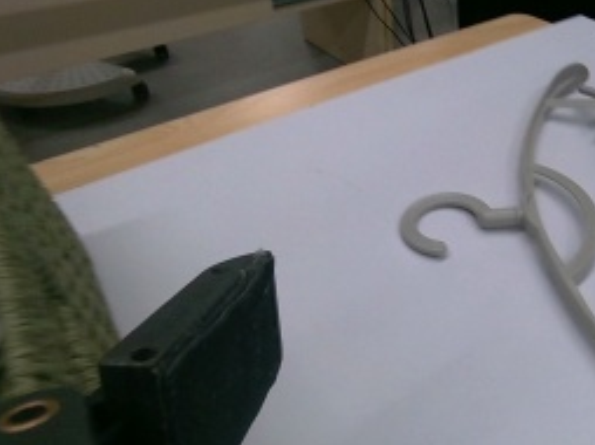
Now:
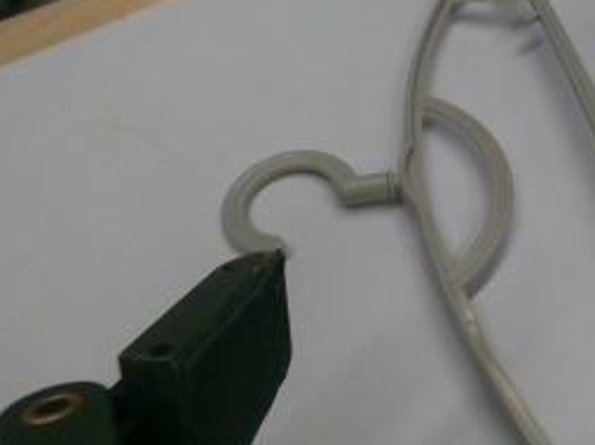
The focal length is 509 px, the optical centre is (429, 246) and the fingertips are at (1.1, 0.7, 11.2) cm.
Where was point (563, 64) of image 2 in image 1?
out of view
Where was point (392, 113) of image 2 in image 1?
[509, 174]
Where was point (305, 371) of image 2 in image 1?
[457, 335]
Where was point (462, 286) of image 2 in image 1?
[572, 278]
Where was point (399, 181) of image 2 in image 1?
[523, 213]
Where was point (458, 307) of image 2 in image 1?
[570, 290]
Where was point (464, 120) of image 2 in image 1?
[563, 179]
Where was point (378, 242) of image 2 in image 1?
[508, 252]
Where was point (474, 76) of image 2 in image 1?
[564, 155]
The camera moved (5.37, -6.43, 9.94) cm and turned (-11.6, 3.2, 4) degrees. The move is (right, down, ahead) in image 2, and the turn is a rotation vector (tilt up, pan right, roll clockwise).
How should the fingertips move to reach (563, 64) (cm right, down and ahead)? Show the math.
Same point in image 1: out of view, so can't triangulate
Depth ≈ 28.8 cm
Right of the camera = (x - centre x) × depth / focal length = (563 - 429) × 28.8 / 509 = 7.6 cm
Down from the camera = (y - centre y) × depth / focal length = (64 - 246) × 28.8 / 509 = -10.3 cm
From the fingertips = (right, down, depth) - fingertips = (7.6, -10.3, 28.8) - (1.1, 0.7, 11.2) = (6.5, -11.0, 17.6) cm
If I closed now, would that point be between the fingertips? no
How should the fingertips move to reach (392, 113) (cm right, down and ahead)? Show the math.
Same point in image 1: (509, 174)
Lens distortion: small
With the camera's turn undone = (509, 174) rotated by (11.6, -3.2, -4) degrees = (474, 60)
Disparity in x = 474 - 392 = 82 px
Pixels from centre = 474 - 429 = 45 px
Depth = (focal length × move right - pixels from centre × move ahead) / disparity = (509 × 5.37 - 45 × 9.94) / 82 = (2733.33 - 447.3) / 82 = 2286.03 / 82 = 27.9 cm
Right of the camera = (x - centre x) × depth / focal length = (392 - 429) × 27.9 / 509 = -2.0 cm
Down from the camera = (y - centre y) × depth / focal length = (113 - 246) × 27.9 / 509 = -7.3 cm
From the fingertips = (right, down, depth) - fingertips = (-2.0, -7.3, 27.9) - (1.1, 0.7, 11.2) = (-3.1, -8.0, 16.7) cm
If I closed now, would that point be between the fingertips? no
